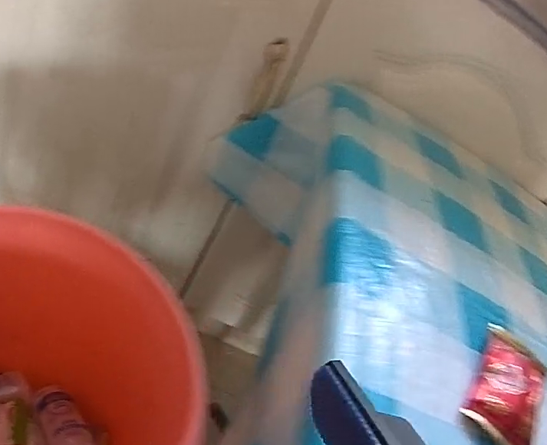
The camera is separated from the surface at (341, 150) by 36.4 cm.
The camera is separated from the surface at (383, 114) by 47.3 cm.
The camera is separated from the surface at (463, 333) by 26.9 cm.
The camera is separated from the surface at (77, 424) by 36.3 cm.
